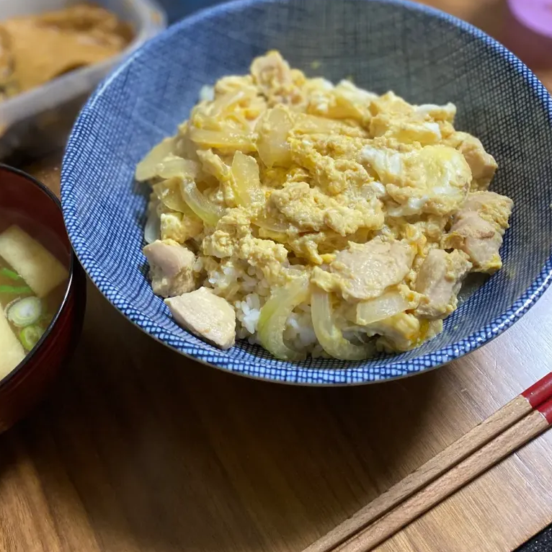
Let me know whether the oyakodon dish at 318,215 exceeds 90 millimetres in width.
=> Yes.
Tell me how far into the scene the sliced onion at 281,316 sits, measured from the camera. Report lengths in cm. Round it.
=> 37 centimetres.
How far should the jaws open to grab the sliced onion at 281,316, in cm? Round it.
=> 1 centimetre.
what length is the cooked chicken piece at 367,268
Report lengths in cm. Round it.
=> 4 centimetres.
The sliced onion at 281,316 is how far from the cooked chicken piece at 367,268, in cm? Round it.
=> 4 centimetres.
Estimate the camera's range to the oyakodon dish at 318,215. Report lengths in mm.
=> 383 millimetres.
